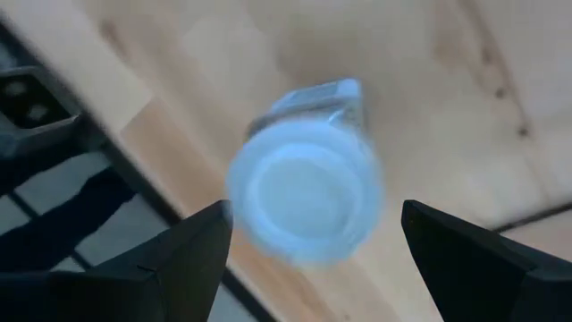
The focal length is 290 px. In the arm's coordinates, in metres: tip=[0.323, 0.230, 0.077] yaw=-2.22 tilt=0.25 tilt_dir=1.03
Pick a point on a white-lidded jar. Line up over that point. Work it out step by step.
White-lidded jar: pixel (304, 191)
Where the gripper would land: (319, 211)
Gap right in the image: about -0.003 m
Gap up in the image: about 0.018 m
Image right, in the arm's axes = (cos(yaw), sin(yaw)) = (cos(-2.22), sin(-2.22)) = (-0.605, -0.797)
Image up, in the arm's axes = (-sin(yaw), cos(yaw)) = (0.797, -0.605)
Move = gap right * image right + gap up * image up = -0.003 * (-0.605, -0.797) + 0.018 * (0.797, -0.605) = (0.016, -0.008) m
Target = tip + move = (0.323, 0.230) + (0.016, -0.008) = (0.339, 0.222) m
Length of the move = sqrt(0.016^2 + (-0.008)^2) = 0.018 m
Lined up already (within 0.02 m)? 0.018 < 0.02, so yes
